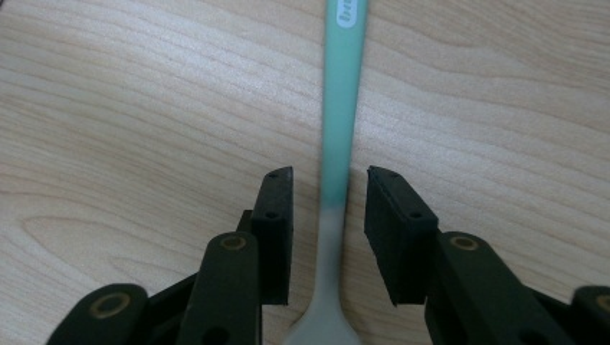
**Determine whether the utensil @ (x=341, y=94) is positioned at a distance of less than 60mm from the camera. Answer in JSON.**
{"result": false}

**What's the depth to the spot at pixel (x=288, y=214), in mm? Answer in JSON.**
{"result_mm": 75}

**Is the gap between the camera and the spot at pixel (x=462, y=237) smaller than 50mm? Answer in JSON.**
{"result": false}

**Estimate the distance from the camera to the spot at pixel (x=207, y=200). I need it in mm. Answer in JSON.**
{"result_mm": 123}

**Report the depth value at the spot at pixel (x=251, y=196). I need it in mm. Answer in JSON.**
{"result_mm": 123}

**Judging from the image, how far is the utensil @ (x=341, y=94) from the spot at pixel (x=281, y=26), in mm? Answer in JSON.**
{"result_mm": 35}

